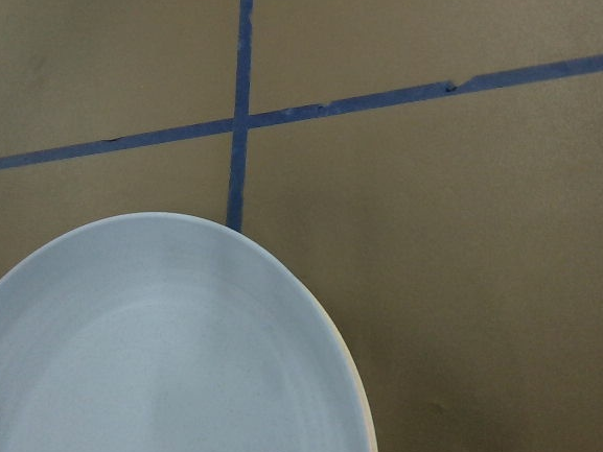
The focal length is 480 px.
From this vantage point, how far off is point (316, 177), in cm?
Depth: 27.2 centimetres.
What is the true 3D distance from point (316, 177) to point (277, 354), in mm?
That's roughly 100 millimetres.
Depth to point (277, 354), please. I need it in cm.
That's 22.7 centimetres.
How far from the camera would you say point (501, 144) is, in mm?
About 248 millimetres.
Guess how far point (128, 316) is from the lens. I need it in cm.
25.6 centimetres from the camera.
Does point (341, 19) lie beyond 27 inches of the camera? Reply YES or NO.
NO.
